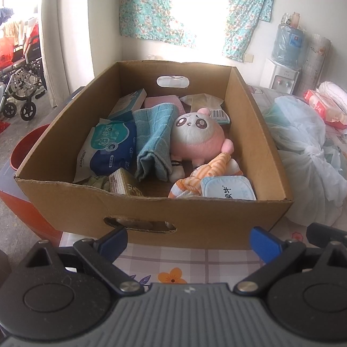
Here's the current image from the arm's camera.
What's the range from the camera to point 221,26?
Approximately 144.4 cm
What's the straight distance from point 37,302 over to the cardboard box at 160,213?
Approximately 13.3 cm
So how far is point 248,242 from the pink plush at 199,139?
Approximately 16.2 cm
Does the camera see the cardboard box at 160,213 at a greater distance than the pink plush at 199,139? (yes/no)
No
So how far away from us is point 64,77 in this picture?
Approximately 137.2 cm
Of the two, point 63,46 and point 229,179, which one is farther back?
Point 63,46
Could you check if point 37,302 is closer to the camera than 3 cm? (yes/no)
No
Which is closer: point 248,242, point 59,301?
Point 59,301
